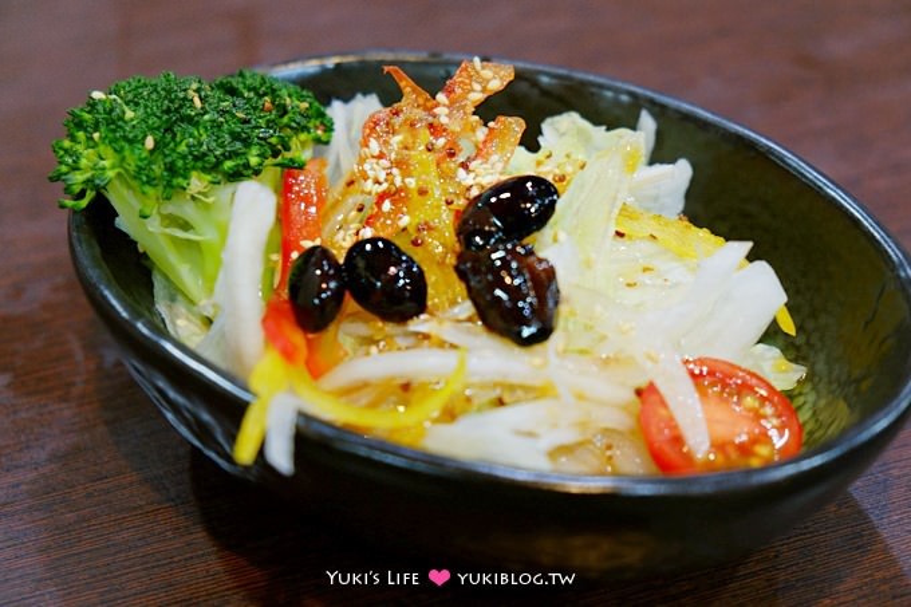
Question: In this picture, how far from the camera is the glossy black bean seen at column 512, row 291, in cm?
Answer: 21.8

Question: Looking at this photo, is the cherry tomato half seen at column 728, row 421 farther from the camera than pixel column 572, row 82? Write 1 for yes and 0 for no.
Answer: 0

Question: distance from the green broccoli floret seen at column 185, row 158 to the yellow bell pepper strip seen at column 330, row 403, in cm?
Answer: 5.7

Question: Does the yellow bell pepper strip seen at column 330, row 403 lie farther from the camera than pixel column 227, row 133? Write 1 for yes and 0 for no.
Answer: 0

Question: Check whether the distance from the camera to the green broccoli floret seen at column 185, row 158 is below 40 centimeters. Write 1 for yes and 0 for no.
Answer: 1

